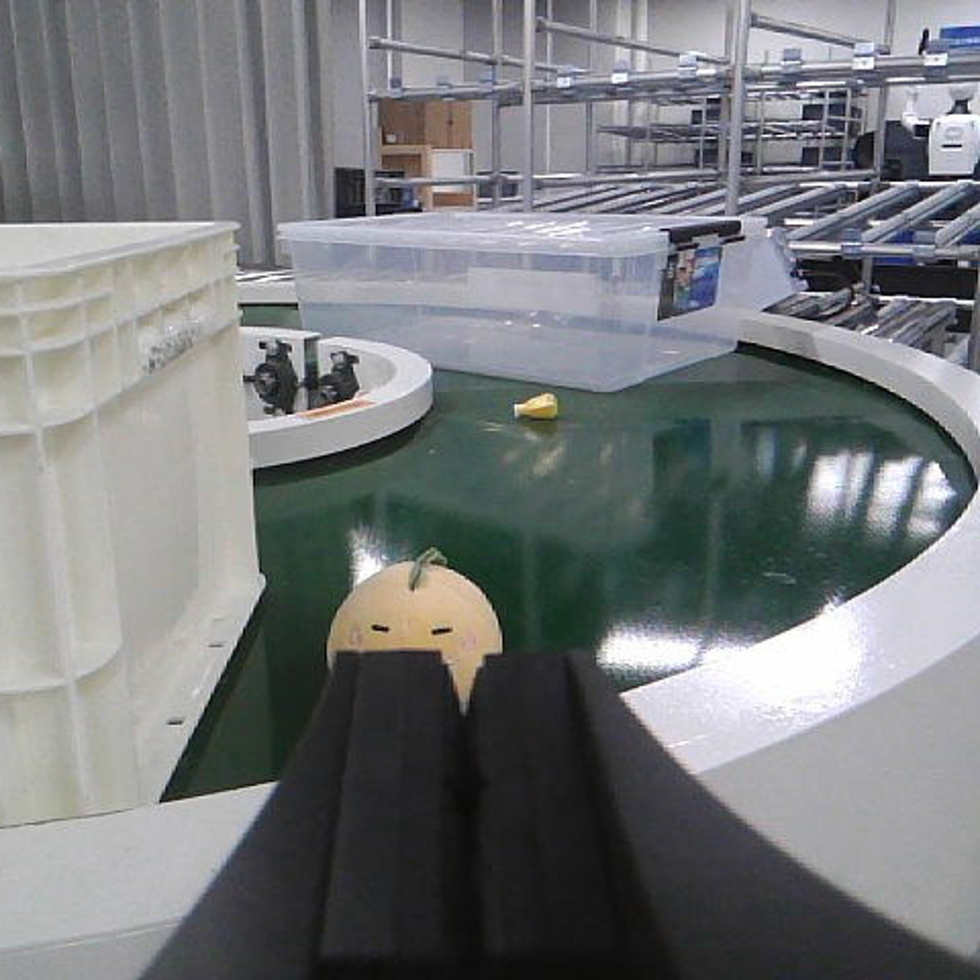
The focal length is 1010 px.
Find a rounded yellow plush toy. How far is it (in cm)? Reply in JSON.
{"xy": [411, 607], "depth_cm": 44.2}
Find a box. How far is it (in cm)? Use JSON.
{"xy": [35, 591], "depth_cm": 33.6}
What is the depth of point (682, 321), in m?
1.09
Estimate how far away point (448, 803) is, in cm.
9.1
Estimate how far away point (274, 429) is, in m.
0.82
